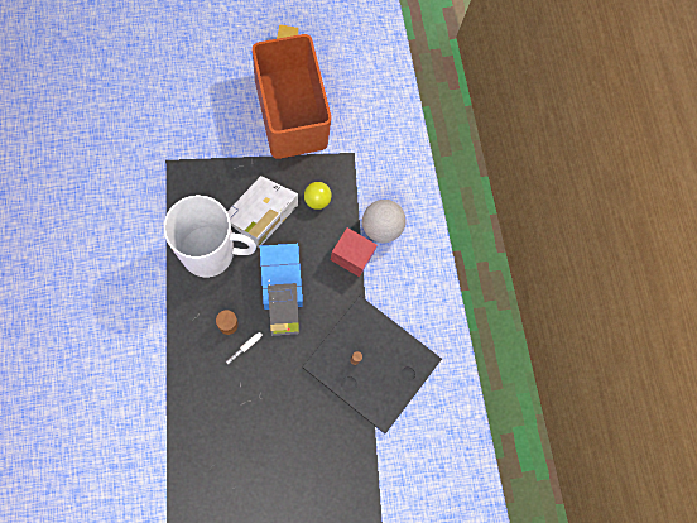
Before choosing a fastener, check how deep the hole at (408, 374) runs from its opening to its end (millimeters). 5
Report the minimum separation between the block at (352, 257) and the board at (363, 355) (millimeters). 31
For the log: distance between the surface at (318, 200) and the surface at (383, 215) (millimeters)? 104
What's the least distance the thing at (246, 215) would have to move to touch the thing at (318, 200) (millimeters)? 11
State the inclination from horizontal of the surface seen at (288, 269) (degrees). 0
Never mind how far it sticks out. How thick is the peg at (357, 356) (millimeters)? 14
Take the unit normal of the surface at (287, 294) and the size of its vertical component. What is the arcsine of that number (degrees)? 42
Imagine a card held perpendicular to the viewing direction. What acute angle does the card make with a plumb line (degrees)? 73
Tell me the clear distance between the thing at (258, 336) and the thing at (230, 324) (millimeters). 24
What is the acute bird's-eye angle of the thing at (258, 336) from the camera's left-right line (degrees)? 43
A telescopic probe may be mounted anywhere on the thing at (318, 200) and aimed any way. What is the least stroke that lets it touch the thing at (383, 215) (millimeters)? 57
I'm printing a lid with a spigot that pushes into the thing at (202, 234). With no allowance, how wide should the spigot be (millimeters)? 87
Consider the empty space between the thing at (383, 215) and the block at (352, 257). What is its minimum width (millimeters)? 9
